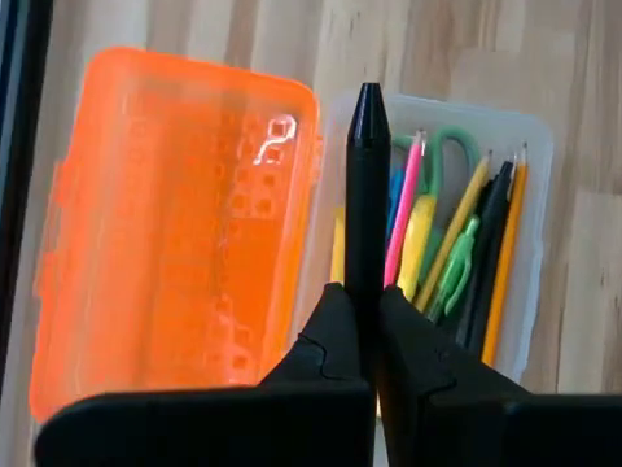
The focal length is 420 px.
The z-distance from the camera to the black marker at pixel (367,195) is 9.3cm.
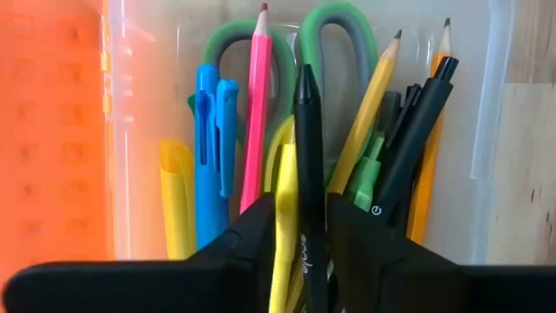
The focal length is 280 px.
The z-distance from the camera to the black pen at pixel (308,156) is 9.5cm.
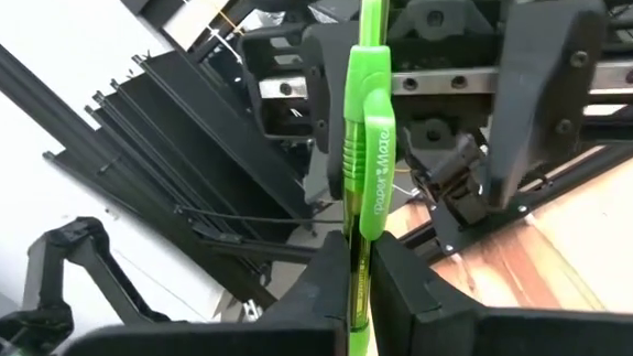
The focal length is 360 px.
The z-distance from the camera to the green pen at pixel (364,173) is 8.8cm.
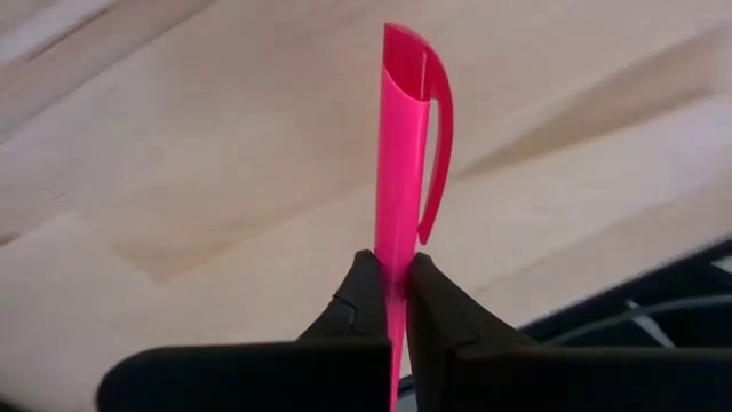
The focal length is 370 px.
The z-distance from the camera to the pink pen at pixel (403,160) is 8.5cm.
